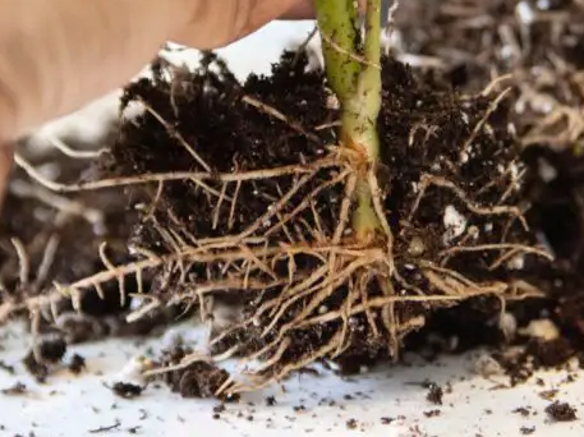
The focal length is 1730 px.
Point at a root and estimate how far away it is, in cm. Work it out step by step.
Position in the image: (303, 225)
Edges: (24, 279), (523, 225)
Apparent span = √((523 − 24)² + (279 − 225)²) = 502 px
True span ≈ 8.4 cm
Depth = focal length × true span / apparent span = 1730 × 8.4 / 502 = 28.9 cm
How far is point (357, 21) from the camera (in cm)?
29.3
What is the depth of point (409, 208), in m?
0.29
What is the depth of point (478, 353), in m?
0.31
